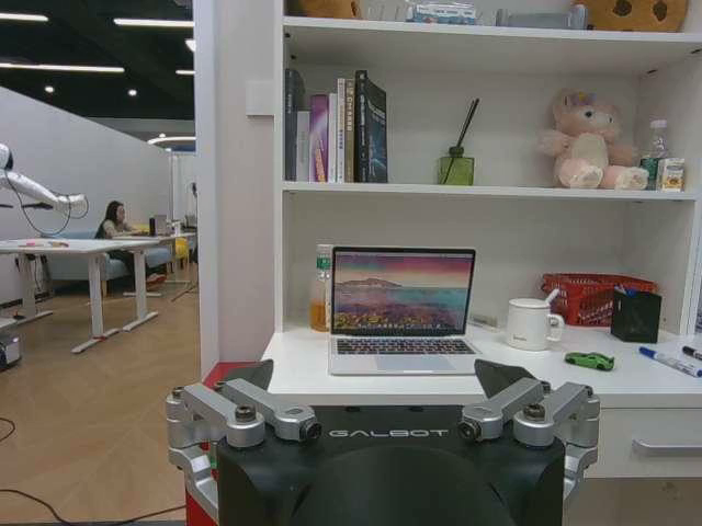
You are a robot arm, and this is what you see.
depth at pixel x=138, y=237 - 468.8cm
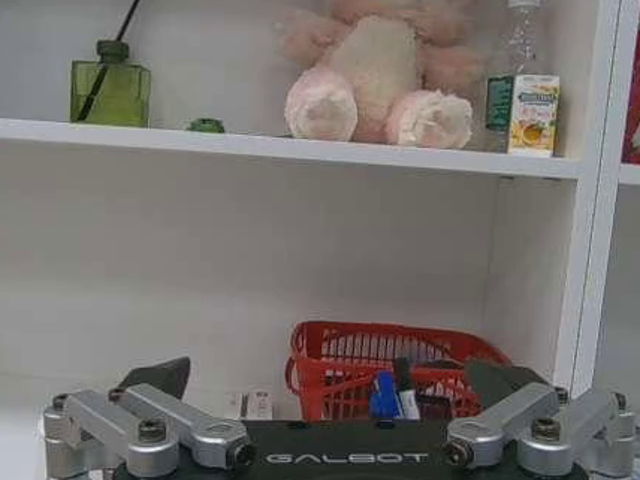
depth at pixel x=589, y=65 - 54.3cm
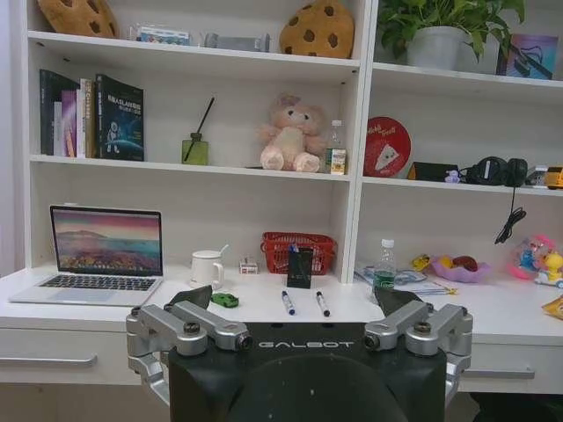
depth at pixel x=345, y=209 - 110.5cm
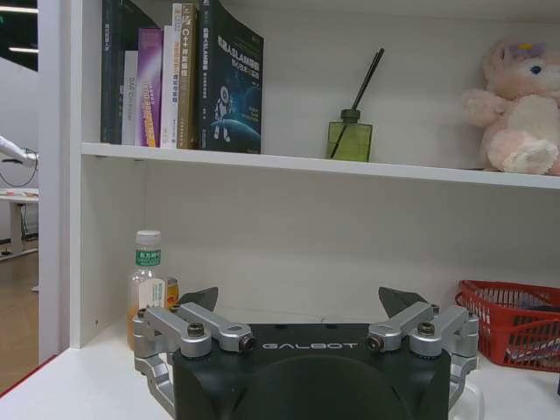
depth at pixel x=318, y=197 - 75.9cm
